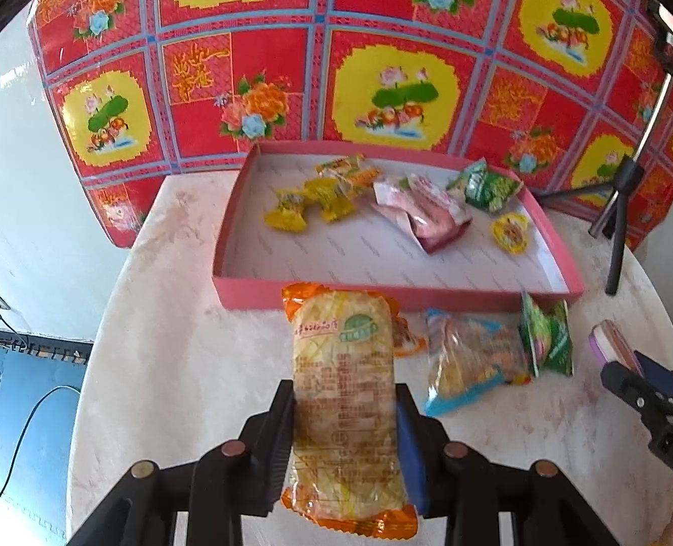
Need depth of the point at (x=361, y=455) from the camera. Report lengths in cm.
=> About 9.1 centimetres from the camera.
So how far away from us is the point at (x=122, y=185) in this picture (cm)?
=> Roughly 29.0 centimetres from the viewpoint.
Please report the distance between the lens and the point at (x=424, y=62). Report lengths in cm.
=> Maybe 21.7 centimetres.
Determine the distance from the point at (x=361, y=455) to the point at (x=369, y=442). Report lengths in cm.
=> My estimate is 0.5 centimetres.
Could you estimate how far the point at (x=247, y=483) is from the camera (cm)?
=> Around 6.2 centimetres.
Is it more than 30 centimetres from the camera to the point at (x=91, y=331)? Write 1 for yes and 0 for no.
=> 1
